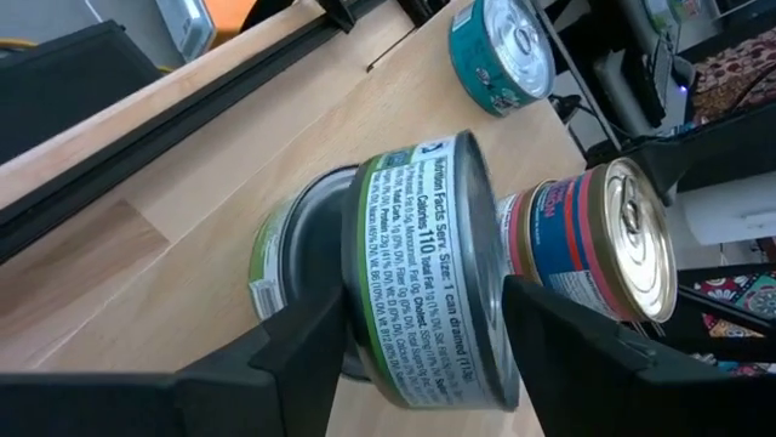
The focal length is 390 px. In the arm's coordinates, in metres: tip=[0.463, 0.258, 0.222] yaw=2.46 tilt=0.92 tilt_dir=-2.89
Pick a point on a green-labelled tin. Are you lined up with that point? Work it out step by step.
Green-labelled tin: at (424, 267)
Going straight down, the gripper lands at: (427, 291)
Offset right in the image ~ -0.012 m
Offset up in the image ~ 0.003 m
Image right, in the arm's axes = (cos(yaw), sin(yaw)) = (cos(2.46), sin(2.46)) = (-0.777, 0.630)
Image up, in the arm's axes = (-sin(yaw), cos(yaw)) = (-0.630, -0.777)
Move = offset right * image right + offset up * image up = -0.012 * (-0.777, 0.630) + 0.003 * (-0.630, -0.777) = (0.007, -0.010) m
Goal = tip + move = (0.463, 0.258) + (0.007, -0.010) = (0.470, 0.248) m
Distance to move = sqrt(0.007**2 + (-0.010)**2) = 0.012 m
Lined up (within 0.02 m)? 0.012 < 0.02, so yes
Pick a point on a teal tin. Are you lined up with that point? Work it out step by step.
Teal tin: at (497, 50)
Going straight down, the gripper lands at: (427, 291)
Offset right in the image ~ 0.103 m
Offset up in the image ~ 0.173 m
Image right, in the arm's axes = (cos(yaw), sin(yaw)) = (cos(2.46), sin(2.46)) = (-0.777, 0.630)
Image up, in the arm's axes = (-sin(yaw), cos(yaw)) = (-0.630, -0.777)
Move = offset right * image right + offset up * image up = 0.103 * (-0.777, 0.630) + 0.173 * (-0.630, -0.777) = (-0.189, -0.070) m
Goal = tip + move = (0.463, 0.258) + (-0.189, -0.070) = (0.274, 0.188) m
Distance to move = sqrt((-0.189)**2 + (-0.070)**2) = 0.202 m
Lined up (within 0.02 m)? 0.202 >= 0.02, so no
